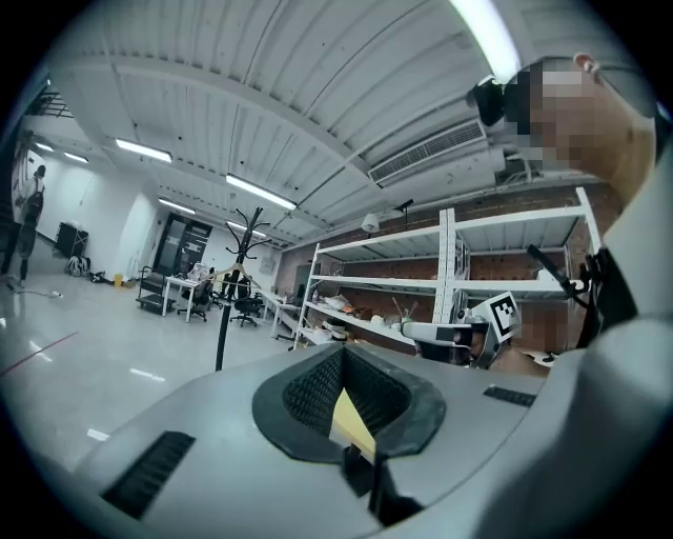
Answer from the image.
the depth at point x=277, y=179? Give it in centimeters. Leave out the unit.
250
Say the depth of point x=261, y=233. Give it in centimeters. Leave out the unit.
453
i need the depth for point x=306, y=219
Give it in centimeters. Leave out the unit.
356
